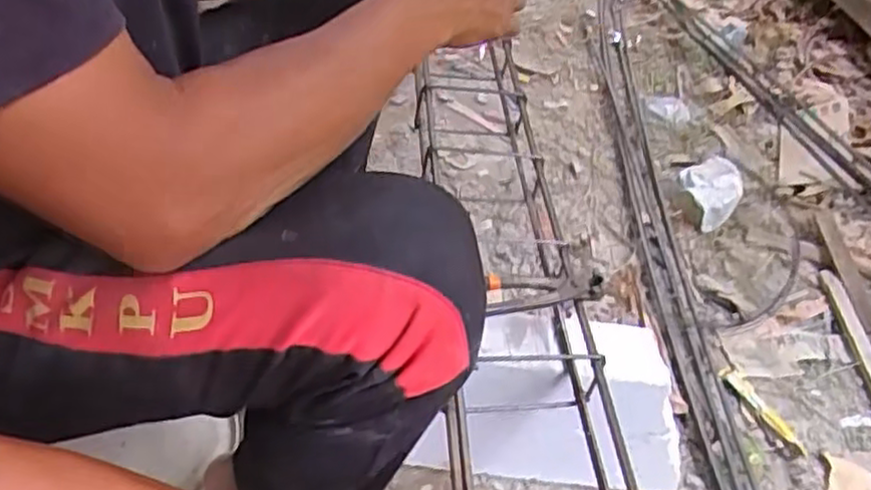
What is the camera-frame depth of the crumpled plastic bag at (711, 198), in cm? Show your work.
Opposite edges: (693, 164), (719, 227)
Real size across the line of sight ≈ 11.5 cm
Size in the image = √((719 - 693)² + (227 - 164)²) = 68 px
Focal length ≈ 720 px
Depth = focal length · real size / size in the image = 720 · 11.5 / 68 = 121.8 cm
